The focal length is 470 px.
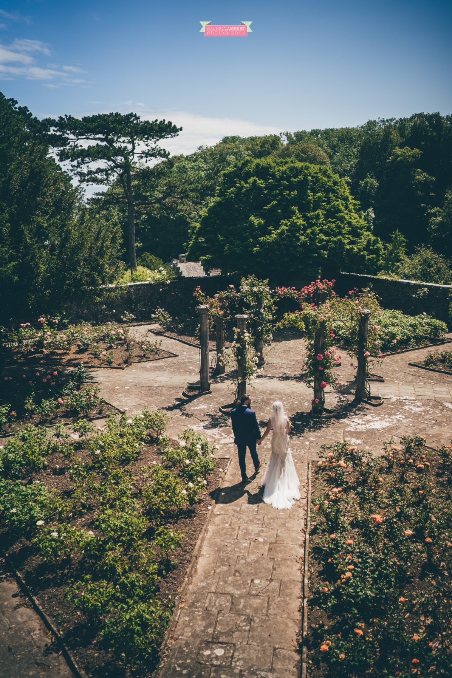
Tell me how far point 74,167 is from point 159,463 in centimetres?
2548

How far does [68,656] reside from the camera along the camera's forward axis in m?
4.70

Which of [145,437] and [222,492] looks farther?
[145,437]

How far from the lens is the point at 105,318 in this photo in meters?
19.6

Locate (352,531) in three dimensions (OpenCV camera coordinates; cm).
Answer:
(167, 254, 627)

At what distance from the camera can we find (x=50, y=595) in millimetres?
5527

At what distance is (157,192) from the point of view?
41.8m

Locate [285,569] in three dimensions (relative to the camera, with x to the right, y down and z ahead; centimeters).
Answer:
(73, 283, 582)

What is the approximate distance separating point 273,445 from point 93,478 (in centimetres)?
288

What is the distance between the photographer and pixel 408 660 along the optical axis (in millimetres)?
4422

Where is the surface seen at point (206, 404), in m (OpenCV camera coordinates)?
(-0.46, 1.54, 11.22)

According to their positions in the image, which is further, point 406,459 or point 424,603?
point 406,459

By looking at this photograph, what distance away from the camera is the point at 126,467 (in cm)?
813

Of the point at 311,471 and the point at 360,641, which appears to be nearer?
the point at 360,641

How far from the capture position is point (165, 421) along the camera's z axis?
32.4 feet

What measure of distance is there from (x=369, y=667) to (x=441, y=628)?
93 centimetres

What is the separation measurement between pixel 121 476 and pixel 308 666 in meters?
4.07

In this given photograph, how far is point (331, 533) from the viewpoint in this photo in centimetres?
626

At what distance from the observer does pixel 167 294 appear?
69.1 feet

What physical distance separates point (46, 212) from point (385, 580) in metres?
11.5

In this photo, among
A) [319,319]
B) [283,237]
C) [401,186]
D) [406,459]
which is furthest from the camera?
[401,186]

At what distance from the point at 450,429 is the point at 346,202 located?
47.9ft

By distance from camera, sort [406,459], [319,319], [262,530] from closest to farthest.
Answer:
[262,530] < [406,459] < [319,319]
